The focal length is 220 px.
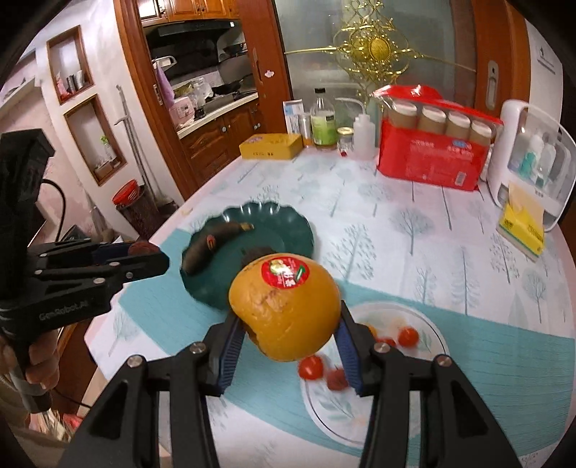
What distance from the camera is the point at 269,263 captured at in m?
0.102

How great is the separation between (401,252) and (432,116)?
0.300 meters

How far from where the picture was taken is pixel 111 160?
108.5 centimetres

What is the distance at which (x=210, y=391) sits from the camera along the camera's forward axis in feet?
0.211

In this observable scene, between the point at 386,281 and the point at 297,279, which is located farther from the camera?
the point at 386,281

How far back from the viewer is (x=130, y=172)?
1203 millimetres

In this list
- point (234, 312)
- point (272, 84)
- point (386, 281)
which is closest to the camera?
point (234, 312)

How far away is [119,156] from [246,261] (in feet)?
5.117

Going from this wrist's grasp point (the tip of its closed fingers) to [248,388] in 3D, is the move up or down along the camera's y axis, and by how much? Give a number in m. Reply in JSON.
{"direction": "down", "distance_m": 0.144}

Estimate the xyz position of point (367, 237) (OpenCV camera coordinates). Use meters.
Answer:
(0.138, -0.019, 0.375)

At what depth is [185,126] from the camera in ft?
3.854

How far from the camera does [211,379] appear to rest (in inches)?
2.59

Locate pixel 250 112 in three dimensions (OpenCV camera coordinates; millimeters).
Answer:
(-336, -1177, 1632)

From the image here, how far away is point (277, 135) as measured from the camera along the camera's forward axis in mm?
642

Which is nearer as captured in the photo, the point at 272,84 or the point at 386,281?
the point at 386,281

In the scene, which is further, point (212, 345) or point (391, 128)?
point (391, 128)

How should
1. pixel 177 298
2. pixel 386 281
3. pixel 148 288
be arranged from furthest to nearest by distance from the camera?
pixel 148 288
pixel 177 298
pixel 386 281

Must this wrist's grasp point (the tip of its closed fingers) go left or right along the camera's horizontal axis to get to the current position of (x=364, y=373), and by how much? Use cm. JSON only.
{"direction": "right", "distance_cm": 2.7}

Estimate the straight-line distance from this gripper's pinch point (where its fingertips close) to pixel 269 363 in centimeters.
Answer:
17.5

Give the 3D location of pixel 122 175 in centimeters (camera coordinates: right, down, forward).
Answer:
(-117.4, -50.9, 116.0)

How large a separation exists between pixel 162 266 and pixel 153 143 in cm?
133.7

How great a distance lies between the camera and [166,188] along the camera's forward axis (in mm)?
1359

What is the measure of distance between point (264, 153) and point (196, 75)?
178.5cm

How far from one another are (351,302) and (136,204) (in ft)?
4.366

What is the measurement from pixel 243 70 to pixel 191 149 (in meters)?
1.254

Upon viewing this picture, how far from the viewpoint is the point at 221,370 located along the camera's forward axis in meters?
0.071

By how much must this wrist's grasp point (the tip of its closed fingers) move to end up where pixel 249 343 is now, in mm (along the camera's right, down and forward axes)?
(-56, 96, 151)
